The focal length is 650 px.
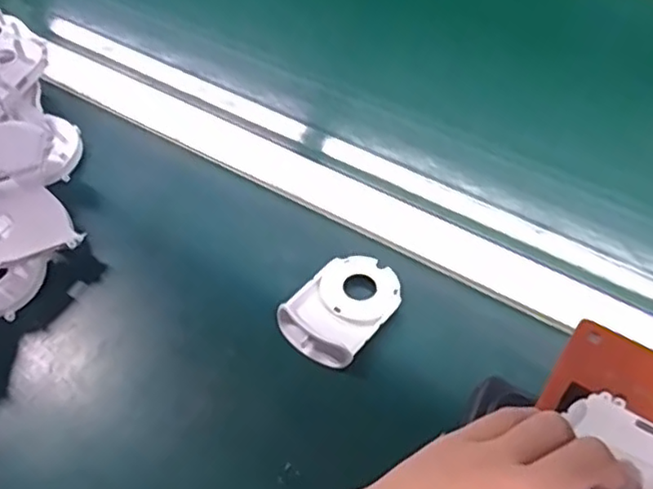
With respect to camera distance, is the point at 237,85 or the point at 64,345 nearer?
the point at 64,345

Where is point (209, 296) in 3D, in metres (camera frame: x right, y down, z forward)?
(-0.082, 0.036, 0.457)

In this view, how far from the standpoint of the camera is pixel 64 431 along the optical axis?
1.307 ft

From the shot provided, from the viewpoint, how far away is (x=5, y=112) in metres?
0.501

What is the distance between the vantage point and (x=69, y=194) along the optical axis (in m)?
0.509

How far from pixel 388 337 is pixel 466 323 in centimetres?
5.3

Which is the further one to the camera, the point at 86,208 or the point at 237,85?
the point at 237,85

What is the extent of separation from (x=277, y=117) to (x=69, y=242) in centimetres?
20.2

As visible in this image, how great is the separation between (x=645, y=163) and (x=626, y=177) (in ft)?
0.078

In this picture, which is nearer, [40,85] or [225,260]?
[225,260]

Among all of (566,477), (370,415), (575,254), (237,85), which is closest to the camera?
(566,477)

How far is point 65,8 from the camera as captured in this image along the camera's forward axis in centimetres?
121.9

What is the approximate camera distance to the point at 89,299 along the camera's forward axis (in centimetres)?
46.1

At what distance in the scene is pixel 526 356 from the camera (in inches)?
16.43

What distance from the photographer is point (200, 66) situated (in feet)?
1.999

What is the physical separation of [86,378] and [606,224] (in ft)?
1.250

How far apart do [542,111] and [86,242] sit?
1.285 ft

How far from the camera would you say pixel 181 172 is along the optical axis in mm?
527

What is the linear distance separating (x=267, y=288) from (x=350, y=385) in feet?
0.304

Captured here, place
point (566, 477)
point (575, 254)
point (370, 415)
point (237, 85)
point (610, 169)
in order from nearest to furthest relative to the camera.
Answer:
point (566, 477) < point (370, 415) < point (575, 254) < point (610, 169) < point (237, 85)

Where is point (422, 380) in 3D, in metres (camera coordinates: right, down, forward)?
(0.060, 0.085, 0.407)

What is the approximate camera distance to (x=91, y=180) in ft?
1.719

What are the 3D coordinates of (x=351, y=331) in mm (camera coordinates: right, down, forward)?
(16, 56, 423)
